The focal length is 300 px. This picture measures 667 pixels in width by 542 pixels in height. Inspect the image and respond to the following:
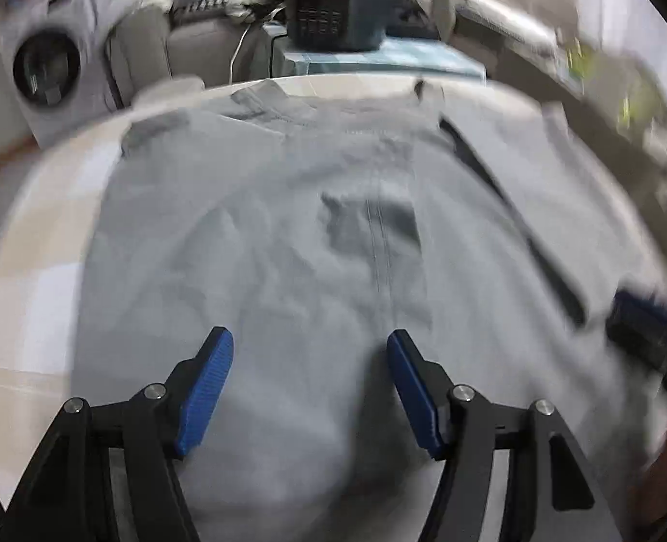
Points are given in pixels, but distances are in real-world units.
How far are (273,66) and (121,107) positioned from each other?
0.966 meters

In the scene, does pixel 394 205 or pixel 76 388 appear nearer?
pixel 76 388

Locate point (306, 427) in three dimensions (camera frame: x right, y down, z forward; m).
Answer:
(-0.010, 0.062, 0.106)

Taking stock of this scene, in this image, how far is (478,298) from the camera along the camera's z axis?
0.468 feet

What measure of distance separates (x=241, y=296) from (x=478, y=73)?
0.891m

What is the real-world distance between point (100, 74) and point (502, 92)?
1.566 metres

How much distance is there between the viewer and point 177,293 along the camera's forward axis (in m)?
0.132

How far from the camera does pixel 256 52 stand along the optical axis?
87.2cm

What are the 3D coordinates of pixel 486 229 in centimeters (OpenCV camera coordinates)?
(9.7, -2.5, 17.0)

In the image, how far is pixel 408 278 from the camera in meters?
0.147

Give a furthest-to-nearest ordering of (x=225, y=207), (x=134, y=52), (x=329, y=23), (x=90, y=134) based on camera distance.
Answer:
(x=134, y=52) > (x=329, y=23) > (x=90, y=134) > (x=225, y=207)

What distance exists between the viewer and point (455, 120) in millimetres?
239

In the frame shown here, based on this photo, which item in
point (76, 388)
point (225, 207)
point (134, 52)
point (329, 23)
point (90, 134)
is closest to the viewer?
point (76, 388)

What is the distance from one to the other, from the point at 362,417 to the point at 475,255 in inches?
4.23

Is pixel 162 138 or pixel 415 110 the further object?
pixel 415 110

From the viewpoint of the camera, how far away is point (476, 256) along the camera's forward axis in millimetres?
157

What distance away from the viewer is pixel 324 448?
0.333 ft

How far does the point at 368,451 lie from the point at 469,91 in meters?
0.414

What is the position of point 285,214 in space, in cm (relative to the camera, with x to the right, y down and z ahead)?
(-2.7, -3.2, 16.6)

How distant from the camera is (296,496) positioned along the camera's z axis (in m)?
0.089

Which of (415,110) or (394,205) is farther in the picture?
(415,110)

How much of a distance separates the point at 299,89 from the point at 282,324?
0.848 ft

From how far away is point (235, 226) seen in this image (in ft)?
0.517
